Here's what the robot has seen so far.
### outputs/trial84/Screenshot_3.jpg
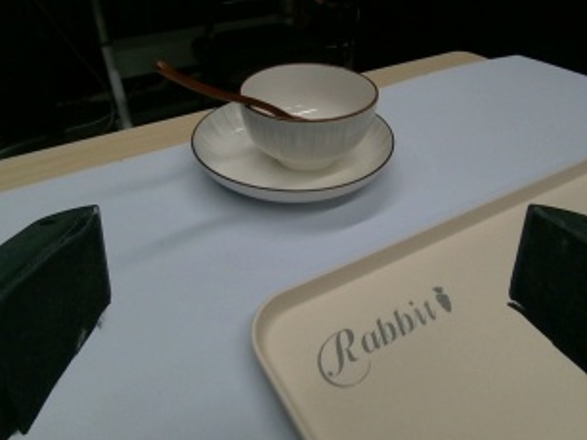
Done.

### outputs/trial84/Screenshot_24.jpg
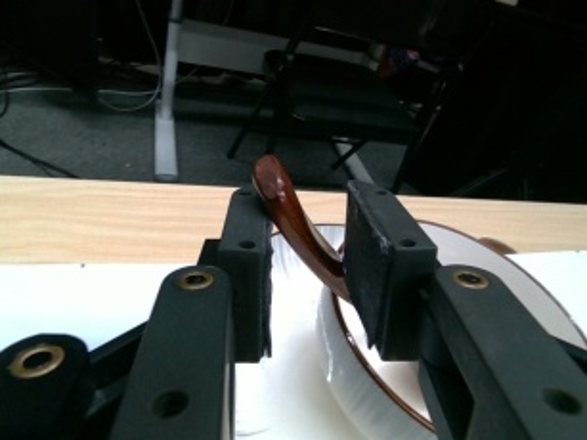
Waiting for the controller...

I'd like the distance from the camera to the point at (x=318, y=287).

238 mm.

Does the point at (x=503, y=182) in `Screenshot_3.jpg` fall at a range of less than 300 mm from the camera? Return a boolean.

False

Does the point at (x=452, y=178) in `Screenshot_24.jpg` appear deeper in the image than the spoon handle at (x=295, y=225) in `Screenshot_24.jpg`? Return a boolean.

True

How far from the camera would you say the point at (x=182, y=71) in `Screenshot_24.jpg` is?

1759 mm.

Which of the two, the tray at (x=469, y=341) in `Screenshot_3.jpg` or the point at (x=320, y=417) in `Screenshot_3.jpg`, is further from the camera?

The tray at (x=469, y=341) in `Screenshot_3.jpg`.

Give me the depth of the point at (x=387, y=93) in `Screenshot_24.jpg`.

1246 mm.

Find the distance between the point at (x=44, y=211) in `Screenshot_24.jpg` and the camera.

271 mm.

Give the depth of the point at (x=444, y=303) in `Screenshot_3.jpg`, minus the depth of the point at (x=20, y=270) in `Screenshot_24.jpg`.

56 mm.

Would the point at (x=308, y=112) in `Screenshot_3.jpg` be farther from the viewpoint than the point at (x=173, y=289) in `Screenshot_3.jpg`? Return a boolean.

True

